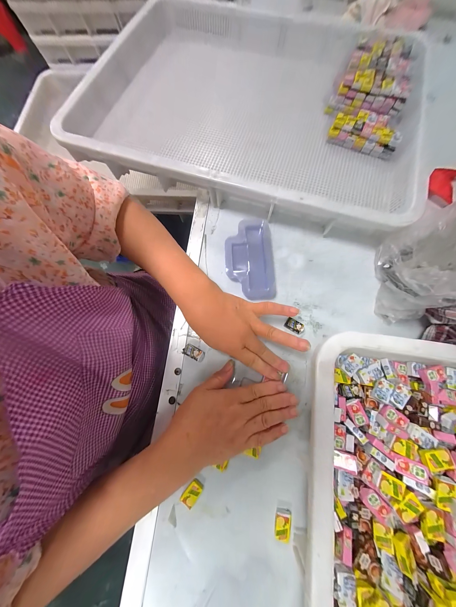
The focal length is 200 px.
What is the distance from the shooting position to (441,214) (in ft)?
0.765

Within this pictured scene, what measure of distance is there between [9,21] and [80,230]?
253.2 cm

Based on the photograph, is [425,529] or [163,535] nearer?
[425,529]

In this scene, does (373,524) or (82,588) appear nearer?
(373,524)

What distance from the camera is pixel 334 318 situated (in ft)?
1.004

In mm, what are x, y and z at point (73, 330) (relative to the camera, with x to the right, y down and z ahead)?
(-139, 24, 176)

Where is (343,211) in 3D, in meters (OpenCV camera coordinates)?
(0.164, -0.131, 0.277)

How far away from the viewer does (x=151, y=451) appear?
0.221 meters

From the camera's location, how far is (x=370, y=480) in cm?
20.6

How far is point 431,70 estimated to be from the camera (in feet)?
1.888

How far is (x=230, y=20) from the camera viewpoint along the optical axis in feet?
1.304

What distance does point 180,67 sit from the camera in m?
0.494

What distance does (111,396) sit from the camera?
0.216 metres

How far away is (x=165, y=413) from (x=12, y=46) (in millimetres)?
2802

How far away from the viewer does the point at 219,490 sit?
248mm

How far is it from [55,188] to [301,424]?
0.397 meters

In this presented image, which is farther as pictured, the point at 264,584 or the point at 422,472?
the point at 264,584

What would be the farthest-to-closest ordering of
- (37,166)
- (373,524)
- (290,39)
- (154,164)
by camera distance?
(290,39), (154,164), (373,524), (37,166)

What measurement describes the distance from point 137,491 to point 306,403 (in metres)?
0.223

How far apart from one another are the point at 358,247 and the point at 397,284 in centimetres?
9.2

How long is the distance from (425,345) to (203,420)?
271mm

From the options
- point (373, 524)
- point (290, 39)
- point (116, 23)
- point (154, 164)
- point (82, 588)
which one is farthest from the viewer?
point (82, 588)

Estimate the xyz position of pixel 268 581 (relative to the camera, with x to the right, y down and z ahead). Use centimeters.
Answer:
(4.6, 31.6, 22.2)
